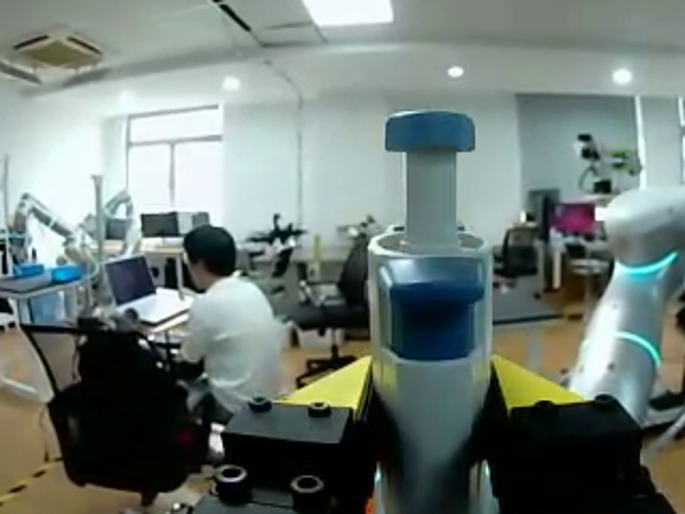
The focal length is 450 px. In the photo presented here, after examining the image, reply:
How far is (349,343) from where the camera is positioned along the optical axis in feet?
12.955

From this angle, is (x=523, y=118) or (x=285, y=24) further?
(x=523, y=118)

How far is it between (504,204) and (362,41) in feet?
8.751

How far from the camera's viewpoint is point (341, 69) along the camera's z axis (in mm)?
4204

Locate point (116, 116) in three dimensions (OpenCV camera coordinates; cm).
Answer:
(-328.8, -181.9, 568.1)

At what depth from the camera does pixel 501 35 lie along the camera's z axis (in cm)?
336.9

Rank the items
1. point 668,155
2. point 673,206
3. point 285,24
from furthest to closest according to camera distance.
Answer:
point 668,155 > point 285,24 > point 673,206

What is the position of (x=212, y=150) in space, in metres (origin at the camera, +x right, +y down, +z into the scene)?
(-1.672, -1.279, 5.501)

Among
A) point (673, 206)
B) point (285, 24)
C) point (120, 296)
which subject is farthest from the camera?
point (285, 24)

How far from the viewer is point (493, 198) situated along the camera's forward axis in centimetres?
513.3

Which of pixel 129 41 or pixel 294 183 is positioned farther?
pixel 294 183

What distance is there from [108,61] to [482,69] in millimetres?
3797

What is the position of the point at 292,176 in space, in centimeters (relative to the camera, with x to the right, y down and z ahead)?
(-60.1, -92.3, 527.2)

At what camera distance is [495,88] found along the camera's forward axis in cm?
479.7

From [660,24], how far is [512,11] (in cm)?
130.6

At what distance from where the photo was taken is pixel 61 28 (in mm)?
2799

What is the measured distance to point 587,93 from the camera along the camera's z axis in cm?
477.5

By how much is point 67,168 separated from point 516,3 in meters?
5.335

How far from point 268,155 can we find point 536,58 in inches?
126.10

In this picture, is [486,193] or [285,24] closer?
[285,24]

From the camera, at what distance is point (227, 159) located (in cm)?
538.4

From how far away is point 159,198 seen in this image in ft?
18.690

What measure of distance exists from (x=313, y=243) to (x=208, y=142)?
7.330ft
